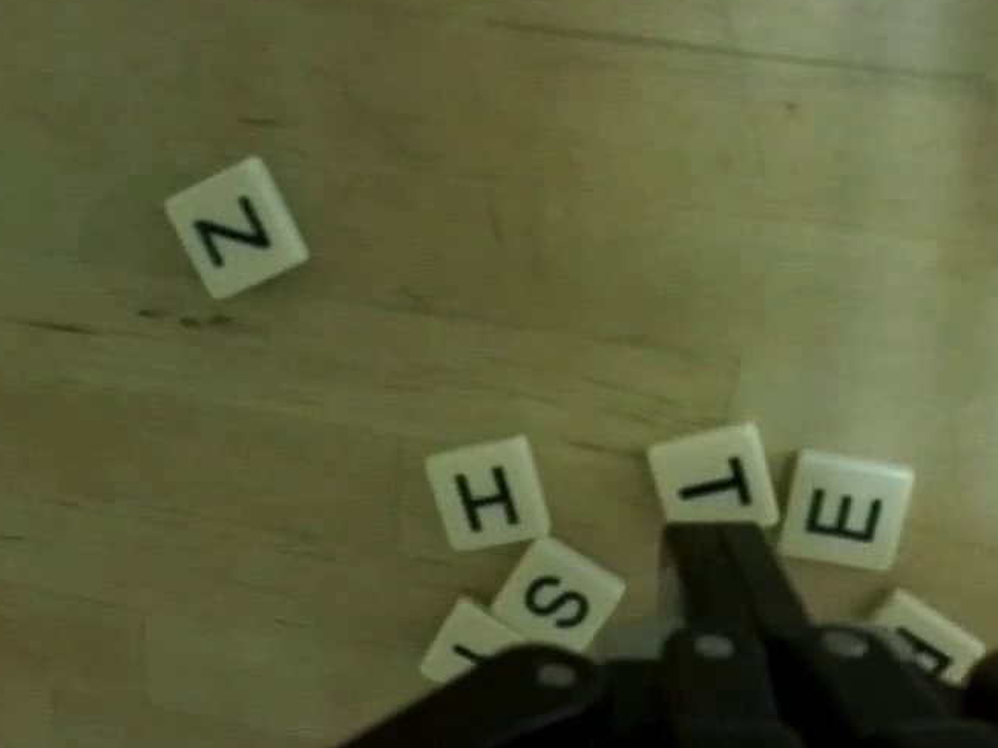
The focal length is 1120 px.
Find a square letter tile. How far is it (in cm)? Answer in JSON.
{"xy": [232, 223], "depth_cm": 18.9}
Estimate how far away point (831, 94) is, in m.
0.168
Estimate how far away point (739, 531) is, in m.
0.163
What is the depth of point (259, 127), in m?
0.186
